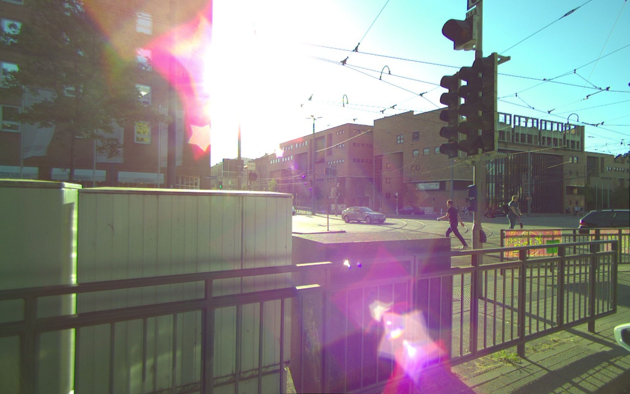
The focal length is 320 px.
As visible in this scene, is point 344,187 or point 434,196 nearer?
point 434,196

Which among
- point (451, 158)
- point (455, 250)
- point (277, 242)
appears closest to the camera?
point (451, 158)

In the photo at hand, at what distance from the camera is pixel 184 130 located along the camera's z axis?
87.6ft

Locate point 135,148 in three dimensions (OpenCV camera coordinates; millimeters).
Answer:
(-14135, -3795, 25017)

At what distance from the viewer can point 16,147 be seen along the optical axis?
2159 cm

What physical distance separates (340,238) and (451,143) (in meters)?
9.20

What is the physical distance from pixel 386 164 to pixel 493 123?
249ft

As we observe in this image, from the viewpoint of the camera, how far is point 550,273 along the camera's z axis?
7024mm

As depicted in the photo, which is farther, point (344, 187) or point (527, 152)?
point (344, 187)

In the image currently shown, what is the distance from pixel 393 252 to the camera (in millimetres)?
10317

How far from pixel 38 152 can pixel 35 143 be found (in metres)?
0.56

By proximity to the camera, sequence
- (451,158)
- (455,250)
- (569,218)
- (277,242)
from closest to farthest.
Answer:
(451,158)
(455,250)
(277,242)
(569,218)

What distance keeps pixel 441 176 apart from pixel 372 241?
55.9 meters

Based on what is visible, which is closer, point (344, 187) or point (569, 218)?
point (569, 218)

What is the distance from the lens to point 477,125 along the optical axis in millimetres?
4729

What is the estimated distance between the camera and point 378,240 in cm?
1314

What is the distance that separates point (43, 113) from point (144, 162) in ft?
45.8

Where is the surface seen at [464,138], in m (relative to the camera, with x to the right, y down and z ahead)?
(2.20, -0.88, 4.85)

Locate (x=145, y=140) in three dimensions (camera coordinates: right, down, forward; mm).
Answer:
(-13550, -4493, 25470)

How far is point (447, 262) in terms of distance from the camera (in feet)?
28.3

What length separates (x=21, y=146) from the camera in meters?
18.2

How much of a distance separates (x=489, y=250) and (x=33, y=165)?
27.7m

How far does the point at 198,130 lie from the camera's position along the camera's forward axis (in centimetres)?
2725
